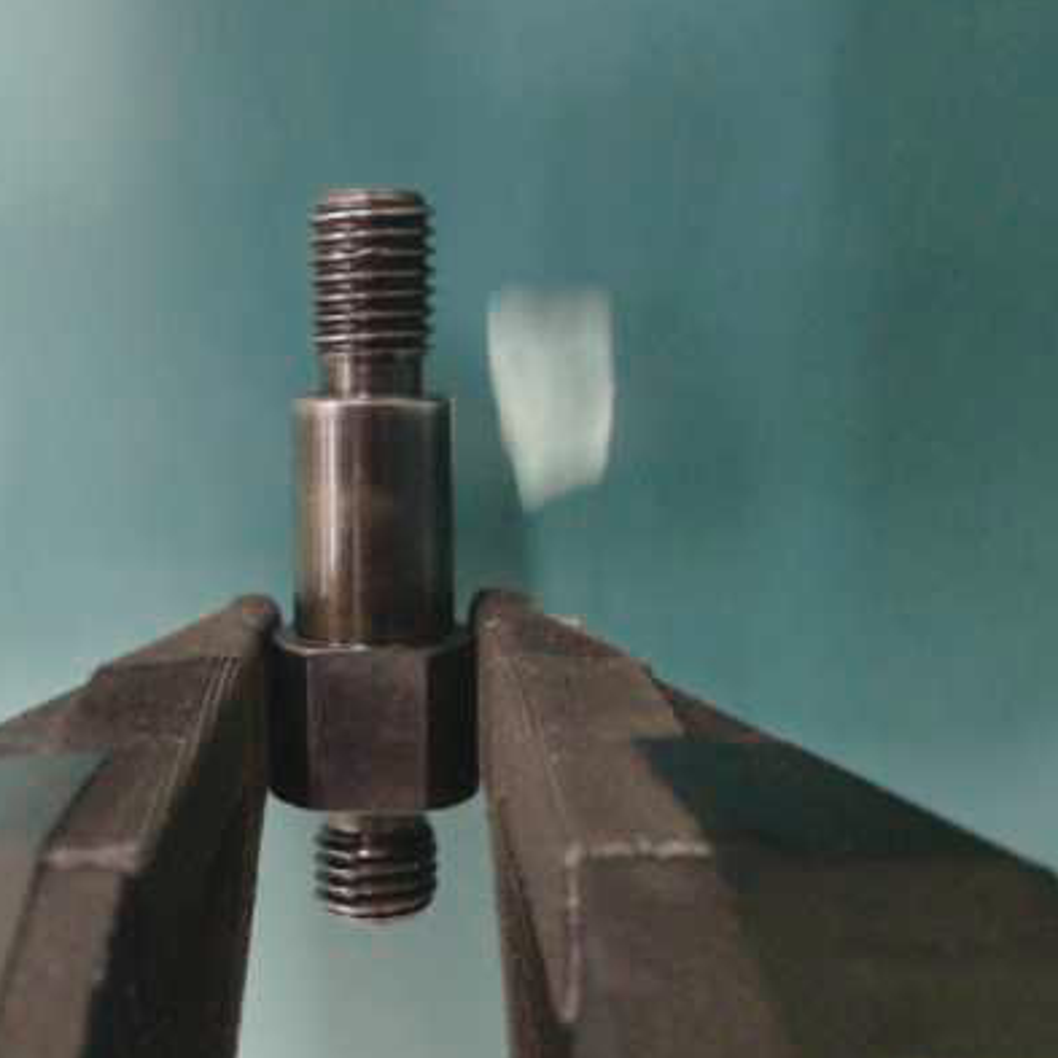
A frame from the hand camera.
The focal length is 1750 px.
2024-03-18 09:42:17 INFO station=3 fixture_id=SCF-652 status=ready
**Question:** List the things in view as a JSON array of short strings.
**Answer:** ["metal part with threaded ends", "left gripper jaw", "right gripper jaw", "pale blurred patch", "blue-green background"]

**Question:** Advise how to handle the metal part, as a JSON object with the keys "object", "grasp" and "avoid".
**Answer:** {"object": "metal part", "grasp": "hold it by opposite flat faces of the hexagonal section", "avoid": "squeezing or scraping the threads"}

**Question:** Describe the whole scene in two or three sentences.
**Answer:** A dark metal part with threaded ends stands upright between two dark gripper jaws, which sit on either side of its hexagonal section. Behind it is a blurred blue-green background with one pale, whitish patch to the right of the part.

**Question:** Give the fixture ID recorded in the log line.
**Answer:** The fixture ID is SCF-652.

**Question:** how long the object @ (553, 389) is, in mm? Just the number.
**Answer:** 21

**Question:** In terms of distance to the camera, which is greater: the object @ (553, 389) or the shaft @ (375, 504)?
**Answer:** object @ (553, 389)

